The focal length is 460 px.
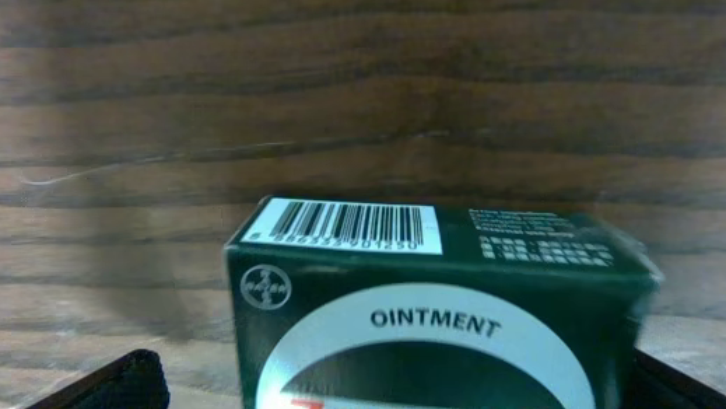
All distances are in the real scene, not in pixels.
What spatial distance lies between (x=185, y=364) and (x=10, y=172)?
0.056m

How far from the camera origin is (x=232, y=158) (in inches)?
3.47

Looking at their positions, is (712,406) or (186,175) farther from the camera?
(186,175)

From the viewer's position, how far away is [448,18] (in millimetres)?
76

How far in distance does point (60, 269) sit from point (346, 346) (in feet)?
0.242

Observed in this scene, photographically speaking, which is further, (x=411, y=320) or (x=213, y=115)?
(x=213, y=115)

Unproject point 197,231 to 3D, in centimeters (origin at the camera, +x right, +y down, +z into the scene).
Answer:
(-3.4, 0.6, 9.5)

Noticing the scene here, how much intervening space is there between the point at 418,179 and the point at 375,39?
0.026 meters

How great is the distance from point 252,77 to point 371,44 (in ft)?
0.073

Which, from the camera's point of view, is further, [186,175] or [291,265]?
[186,175]

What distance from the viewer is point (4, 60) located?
85mm

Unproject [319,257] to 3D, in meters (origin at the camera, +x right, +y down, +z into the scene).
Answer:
(-0.006, 0.007, 0.064)

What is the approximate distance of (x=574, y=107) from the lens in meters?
0.079

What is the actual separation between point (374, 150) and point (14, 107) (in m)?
0.070

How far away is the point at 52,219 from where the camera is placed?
97 mm

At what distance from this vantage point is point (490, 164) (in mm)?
84

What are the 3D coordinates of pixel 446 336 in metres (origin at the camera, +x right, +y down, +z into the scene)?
(0.012, 0.019, 0.065)

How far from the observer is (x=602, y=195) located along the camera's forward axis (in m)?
0.084

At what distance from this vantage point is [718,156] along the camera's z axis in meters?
0.079

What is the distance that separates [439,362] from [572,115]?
0.159 feet

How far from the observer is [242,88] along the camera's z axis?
8.3 cm
